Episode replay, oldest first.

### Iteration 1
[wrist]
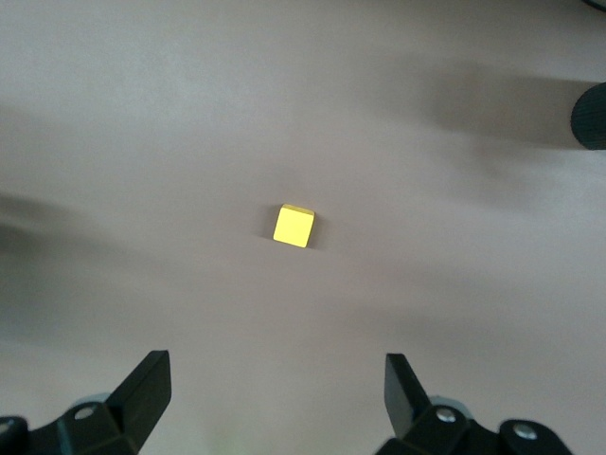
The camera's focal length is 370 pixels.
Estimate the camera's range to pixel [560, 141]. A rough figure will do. It's about 54 cm away.

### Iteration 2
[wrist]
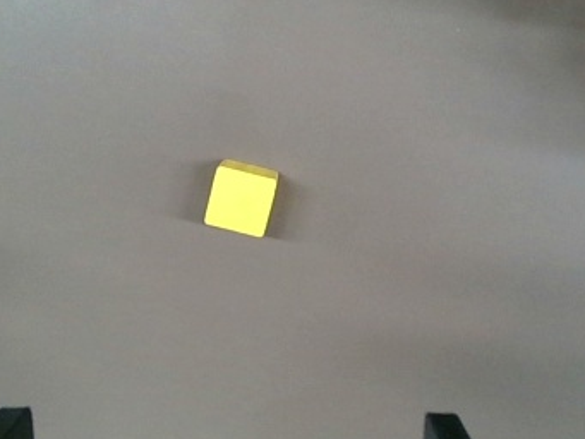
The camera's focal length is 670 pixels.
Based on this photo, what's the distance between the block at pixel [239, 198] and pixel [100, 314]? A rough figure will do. Looks like 19 cm.

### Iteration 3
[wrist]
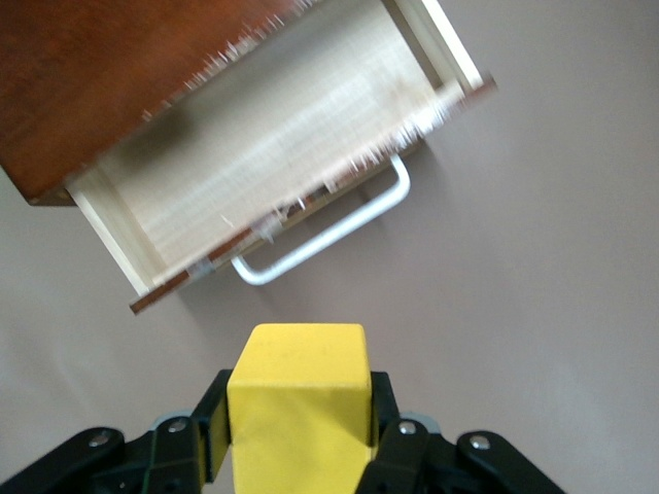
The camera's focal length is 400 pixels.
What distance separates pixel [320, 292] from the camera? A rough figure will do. Estimated at 50 cm.
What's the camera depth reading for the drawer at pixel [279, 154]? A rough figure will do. Around 36 cm.
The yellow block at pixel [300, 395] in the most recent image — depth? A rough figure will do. It's 13 cm away.
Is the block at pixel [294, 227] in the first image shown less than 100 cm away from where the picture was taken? Yes.

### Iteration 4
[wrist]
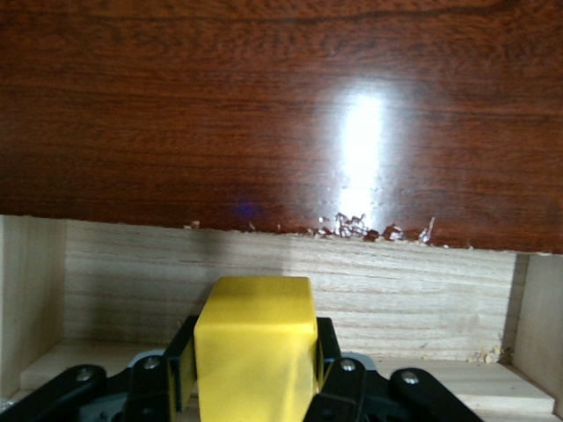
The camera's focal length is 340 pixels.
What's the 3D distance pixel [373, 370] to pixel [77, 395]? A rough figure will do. approx 10 cm
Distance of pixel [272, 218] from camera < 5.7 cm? No.
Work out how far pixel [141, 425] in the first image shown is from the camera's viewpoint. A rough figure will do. Somewhere near 12 cm.
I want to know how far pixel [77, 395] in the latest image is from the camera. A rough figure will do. I'd estimate 10 cm.
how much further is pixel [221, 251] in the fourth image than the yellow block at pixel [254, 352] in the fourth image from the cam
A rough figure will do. 8 cm.
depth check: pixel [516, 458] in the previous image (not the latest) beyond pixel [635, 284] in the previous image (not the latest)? No.
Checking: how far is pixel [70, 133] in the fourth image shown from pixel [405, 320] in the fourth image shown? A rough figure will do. Somewhere around 22 cm.
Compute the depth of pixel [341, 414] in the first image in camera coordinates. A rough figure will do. 65 cm from the camera.
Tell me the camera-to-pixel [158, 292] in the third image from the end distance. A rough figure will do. 61 cm, roughly.
